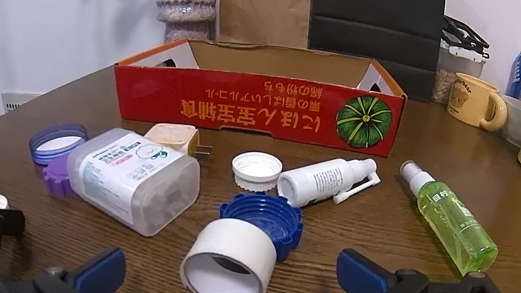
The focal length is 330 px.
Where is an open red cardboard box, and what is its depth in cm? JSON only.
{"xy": [257, 107], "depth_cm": 33.5}
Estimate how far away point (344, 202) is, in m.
0.252
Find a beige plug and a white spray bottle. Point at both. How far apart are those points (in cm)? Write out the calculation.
Beige plug: pixel (174, 137), depth ≈ 27.0 cm
White spray bottle: pixel (327, 182), depth ≈ 23.8 cm
Gap in the image plane ≈ 12.6 cm
Depth gap = 27.0 - 23.8 = 3.2 cm
Distance = √(gap in the image plane² + depth gap²) = √(12.6² + 3.2²) = 13.0 cm
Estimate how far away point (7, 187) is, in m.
0.253
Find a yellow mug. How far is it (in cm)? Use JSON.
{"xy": [475, 101], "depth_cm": 43.8}
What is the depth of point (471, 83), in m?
0.433
